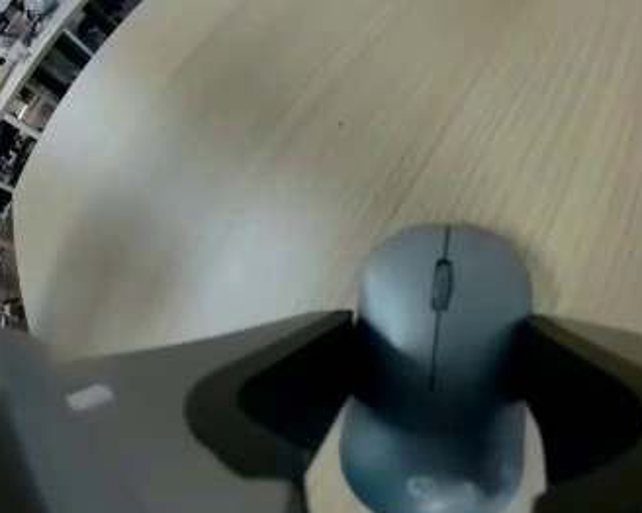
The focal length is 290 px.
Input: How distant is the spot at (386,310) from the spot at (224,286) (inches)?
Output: 4 in
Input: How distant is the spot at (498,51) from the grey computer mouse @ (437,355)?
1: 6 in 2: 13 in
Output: 1
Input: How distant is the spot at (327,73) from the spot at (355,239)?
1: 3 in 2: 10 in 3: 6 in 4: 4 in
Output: 4
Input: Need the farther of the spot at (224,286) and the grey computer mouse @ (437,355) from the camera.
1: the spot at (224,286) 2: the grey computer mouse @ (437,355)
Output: 1
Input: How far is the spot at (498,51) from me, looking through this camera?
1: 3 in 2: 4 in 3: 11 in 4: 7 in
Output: 2
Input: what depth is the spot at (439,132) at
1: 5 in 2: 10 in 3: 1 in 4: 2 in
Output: 1
